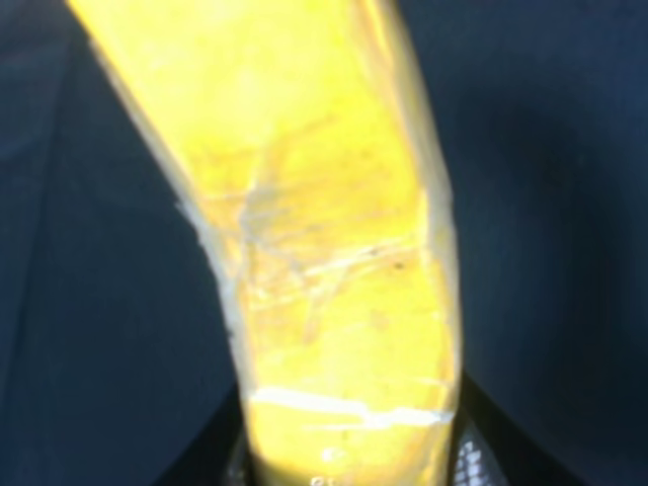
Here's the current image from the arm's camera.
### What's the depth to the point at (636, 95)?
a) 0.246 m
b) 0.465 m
a

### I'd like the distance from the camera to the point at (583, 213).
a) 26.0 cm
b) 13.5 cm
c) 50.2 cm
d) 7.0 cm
a

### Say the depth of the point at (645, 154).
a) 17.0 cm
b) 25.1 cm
b

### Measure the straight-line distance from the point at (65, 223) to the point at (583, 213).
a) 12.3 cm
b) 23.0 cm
b

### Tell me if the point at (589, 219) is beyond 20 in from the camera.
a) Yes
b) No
b

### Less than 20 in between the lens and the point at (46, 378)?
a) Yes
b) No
a

